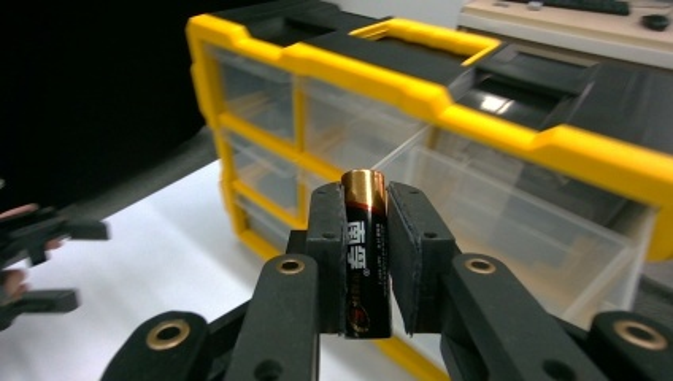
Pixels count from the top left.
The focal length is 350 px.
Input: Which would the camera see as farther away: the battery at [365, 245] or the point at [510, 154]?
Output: The point at [510, 154].
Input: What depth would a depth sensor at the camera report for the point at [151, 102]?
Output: About 132.0cm.
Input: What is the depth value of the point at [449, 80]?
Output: About 22.2cm.
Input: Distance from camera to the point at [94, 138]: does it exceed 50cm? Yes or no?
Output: Yes.
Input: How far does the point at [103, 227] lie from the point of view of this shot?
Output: About 37.9cm.
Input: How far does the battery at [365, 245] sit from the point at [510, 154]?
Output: About 14.8cm.
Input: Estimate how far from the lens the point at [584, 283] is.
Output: About 17.7cm.
